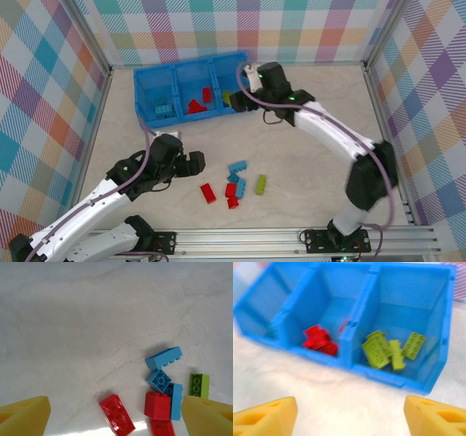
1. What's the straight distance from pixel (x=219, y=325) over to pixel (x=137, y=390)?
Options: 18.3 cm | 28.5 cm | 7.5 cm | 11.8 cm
28.5 cm
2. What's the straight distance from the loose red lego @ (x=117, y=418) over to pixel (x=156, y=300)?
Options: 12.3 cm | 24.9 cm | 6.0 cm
24.9 cm
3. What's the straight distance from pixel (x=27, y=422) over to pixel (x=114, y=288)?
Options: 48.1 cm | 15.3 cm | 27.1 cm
27.1 cm
